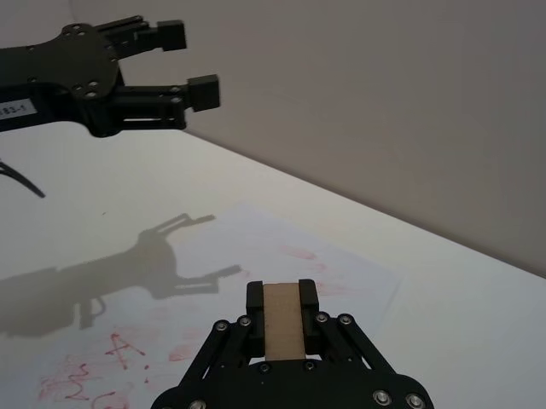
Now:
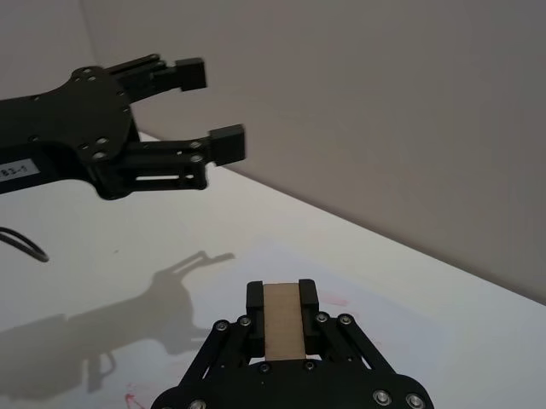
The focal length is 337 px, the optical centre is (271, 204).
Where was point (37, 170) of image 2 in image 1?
[34, 110]
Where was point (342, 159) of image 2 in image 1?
[317, 129]
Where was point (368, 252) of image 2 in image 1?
[340, 214]
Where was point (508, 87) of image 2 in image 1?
[459, 57]
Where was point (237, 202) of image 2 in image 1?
[219, 171]
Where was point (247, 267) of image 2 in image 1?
[228, 226]
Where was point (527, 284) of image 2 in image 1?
[478, 240]
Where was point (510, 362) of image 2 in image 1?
[457, 303]
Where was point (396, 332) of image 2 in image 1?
[360, 280]
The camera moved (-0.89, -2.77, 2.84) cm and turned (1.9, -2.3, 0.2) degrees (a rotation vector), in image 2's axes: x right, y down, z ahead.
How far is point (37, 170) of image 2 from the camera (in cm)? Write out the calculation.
Same point in image 1: (34, 110)
Lens distortion: small
Corrected for the turn = (34, 110) rotated by (-1.9, 2.3, -0.2) degrees = (55, 125)
Parallax in y = 125 - 170 = -45 px
Pixels from centre = 125 - 204 = -79 px
Depth = (focal length · move down - pixels from centre · move ahead) / parallax = (337 · (-2.77) - (-79) · 2.84) / (-45) = (-933.49 - (-224.36)) / (-45) = -709.13 / (-45) = 15.8 cm
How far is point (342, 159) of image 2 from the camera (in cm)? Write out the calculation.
Same point in image 1: (317, 129)
Lens distortion: small
Corrected for the turn = (317, 129) rotated by (-1.9, 2.3, -0.2) degrees = (330, 140)
Parallax in y = 140 - 159 = -19 px
Pixels from centre = 140 - 204 = -64 px
Depth = (focal length · move down - pixels from centre · move ahead) / parallax = (337 · (-2.77) - (-64) · 2.84) / (-19) = (-933.49 - (-181.76)) / (-19) = -751.73 / (-19) = 39.6 cm
